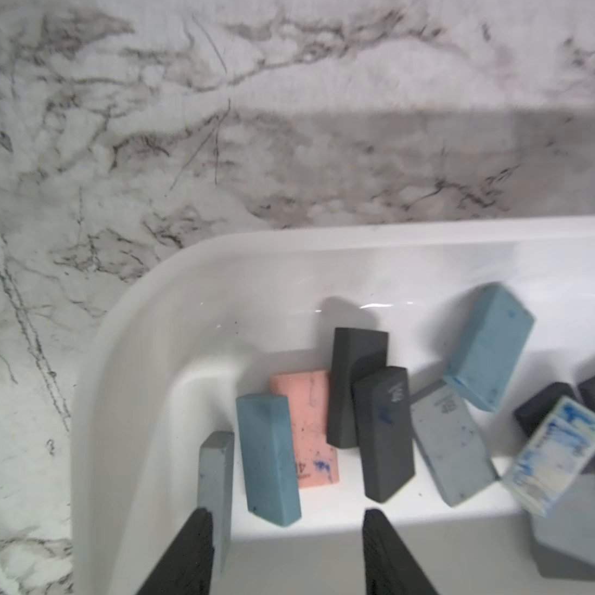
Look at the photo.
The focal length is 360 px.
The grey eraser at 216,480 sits 5 centimetres from the gripper's fingertips.
